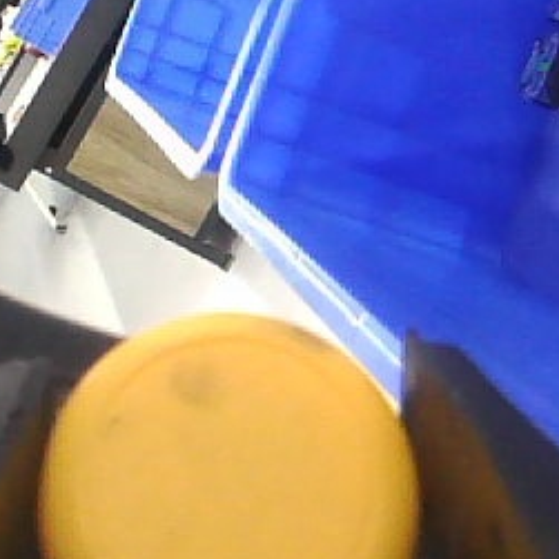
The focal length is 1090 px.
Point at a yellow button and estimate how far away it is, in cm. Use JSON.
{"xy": [230, 484], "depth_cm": 10.2}
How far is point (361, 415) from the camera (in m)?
0.106
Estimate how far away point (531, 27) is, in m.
0.567
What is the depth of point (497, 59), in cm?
56.8
